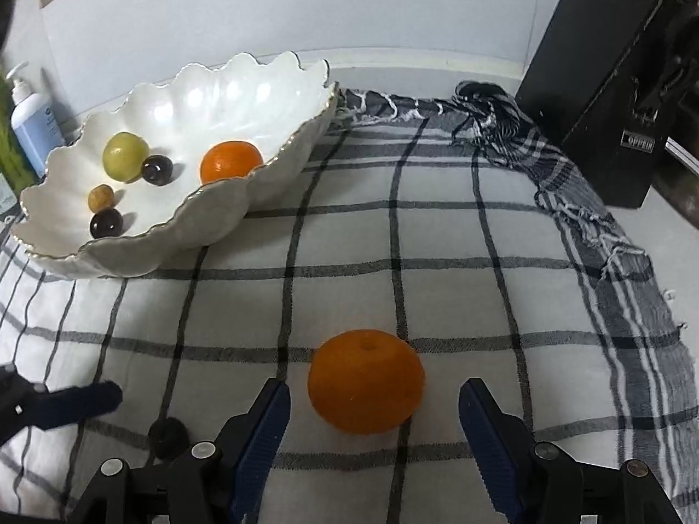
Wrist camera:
If the black knife block seen at column 602, row 51 were nudged toward the picture's centre line, which way would it travel, left or right? Return JSON.

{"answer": "left"}

If both were the same real size, which would look smaller in the photo: the green fruit seen at column 124, row 154 or the orange seen at column 364, row 374? Return JSON.

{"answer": "the green fruit"}

First claim: the orange seen at column 364, row 374 is not nearer the camera than the green fruit seen at column 124, row 154. Second claim: the green fruit seen at column 124, row 154 is not nearer the camera than the orange seen at column 364, row 374. Which is accurate, the first claim or the second claim? Return JSON.

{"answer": "the second claim"}

In a copy of this image mirrored top-to-bottom, is the green fruit seen at column 124, row 154 to the right or left of the black knife block seen at column 602, row 51? Return JSON.

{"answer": "left"}

If a pointer landed on the green fruit seen at column 124, row 154 when it was meant for the orange seen at column 364, row 374, which direction would correct it, right or left? Return JSON.

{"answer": "right"}

